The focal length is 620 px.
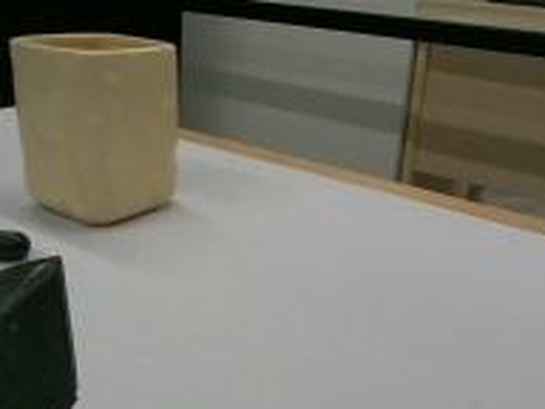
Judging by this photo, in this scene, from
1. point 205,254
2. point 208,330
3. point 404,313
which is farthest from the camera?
point 205,254

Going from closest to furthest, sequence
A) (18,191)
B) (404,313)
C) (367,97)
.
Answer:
(404,313) < (18,191) < (367,97)

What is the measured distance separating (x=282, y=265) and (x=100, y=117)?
14.0cm

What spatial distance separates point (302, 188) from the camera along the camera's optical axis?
503 millimetres

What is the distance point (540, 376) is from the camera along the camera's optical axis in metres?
0.271

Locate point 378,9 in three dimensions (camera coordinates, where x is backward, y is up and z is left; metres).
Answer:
(-1.521, 0.473, -0.262)

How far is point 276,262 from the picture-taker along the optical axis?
36.9 cm

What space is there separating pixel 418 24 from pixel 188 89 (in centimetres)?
92.6

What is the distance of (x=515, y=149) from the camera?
1471mm

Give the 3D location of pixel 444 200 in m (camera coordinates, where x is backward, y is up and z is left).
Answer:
(-0.547, 0.004, -0.154)

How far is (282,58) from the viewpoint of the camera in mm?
1731

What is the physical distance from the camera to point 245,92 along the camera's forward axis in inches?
72.21

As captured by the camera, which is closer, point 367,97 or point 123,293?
point 123,293

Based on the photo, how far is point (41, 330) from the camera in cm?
8.5

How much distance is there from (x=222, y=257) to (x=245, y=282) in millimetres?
36

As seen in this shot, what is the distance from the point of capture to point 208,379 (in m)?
0.259

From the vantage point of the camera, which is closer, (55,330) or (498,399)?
(55,330)

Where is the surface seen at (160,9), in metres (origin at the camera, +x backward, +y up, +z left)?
(-1.539, 0.470, 0.269)

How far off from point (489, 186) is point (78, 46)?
128.9cm

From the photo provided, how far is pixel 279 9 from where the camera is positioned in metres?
1.360

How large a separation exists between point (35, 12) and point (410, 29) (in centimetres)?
73.1

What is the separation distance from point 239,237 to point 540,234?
24.1cm

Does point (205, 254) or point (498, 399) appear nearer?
point (498, 399)
